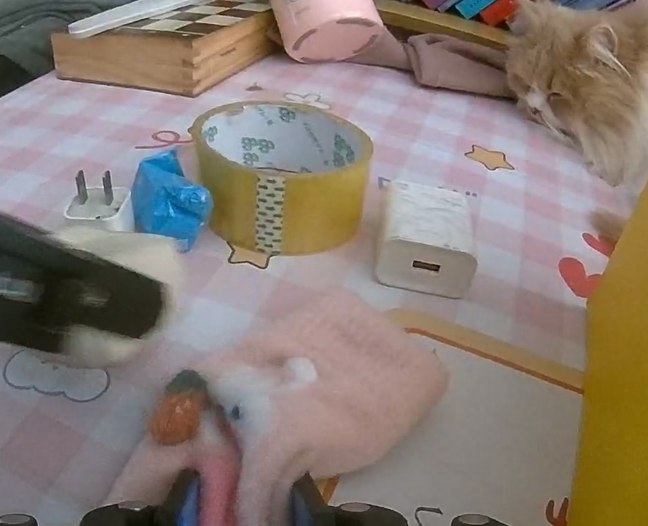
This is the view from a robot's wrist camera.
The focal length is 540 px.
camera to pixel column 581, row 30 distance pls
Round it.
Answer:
36 cm
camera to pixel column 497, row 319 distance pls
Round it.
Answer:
24 cm
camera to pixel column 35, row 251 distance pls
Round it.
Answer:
9 cm
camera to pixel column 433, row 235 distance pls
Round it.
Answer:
23 cm
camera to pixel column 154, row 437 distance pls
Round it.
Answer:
15 cm
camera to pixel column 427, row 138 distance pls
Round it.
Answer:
37 cm
